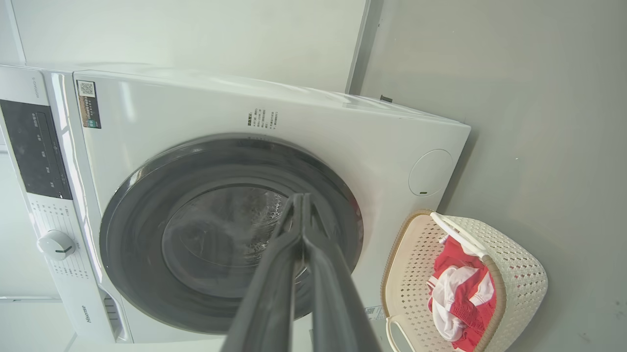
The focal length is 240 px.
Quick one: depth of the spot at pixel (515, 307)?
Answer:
About 32 centimetres.
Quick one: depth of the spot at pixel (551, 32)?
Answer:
About 38 centimetres.
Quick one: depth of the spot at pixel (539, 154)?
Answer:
About 40 centimetres.
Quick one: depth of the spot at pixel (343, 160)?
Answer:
About 46 centimetres.
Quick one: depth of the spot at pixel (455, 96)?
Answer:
About 58 centimetres.
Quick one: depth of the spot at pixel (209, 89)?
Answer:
About 37 centimetres.
